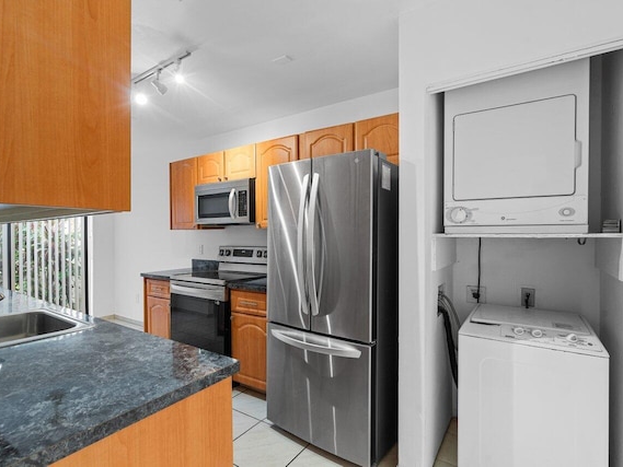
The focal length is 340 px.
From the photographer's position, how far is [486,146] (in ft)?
5.57

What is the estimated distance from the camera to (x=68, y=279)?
449 centimetres

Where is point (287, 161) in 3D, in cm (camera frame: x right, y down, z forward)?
(-21, -61, 285)

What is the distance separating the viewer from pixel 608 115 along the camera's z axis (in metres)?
1.83

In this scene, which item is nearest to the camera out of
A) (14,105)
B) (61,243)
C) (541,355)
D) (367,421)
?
(14,105)

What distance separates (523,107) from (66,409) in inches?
80.3

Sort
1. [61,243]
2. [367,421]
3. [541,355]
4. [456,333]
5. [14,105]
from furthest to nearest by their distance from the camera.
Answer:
[61,243]
[456,333]
[367,421]
[541,355]
[14,105]

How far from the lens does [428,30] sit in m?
1.76

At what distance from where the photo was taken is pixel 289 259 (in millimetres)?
2139

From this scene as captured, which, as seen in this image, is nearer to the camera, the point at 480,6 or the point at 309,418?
the point at 480,6

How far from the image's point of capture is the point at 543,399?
153 centimetres

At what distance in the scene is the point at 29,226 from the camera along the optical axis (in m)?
4.09

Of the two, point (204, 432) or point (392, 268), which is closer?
point (204, 432)

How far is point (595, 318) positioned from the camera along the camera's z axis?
2.01 m

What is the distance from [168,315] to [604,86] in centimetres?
370

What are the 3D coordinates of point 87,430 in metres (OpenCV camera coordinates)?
(-0.45, 0.40, 0.67)

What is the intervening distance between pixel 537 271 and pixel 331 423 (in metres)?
1.56

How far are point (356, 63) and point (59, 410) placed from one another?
241 cm

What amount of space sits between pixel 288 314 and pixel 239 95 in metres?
1.88

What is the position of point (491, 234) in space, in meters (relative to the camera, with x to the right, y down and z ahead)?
(0.88, 0.01, 1.69)

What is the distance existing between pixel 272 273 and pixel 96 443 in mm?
1583

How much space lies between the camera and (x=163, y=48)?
209 cm

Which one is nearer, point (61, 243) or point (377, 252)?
point (377, 252)
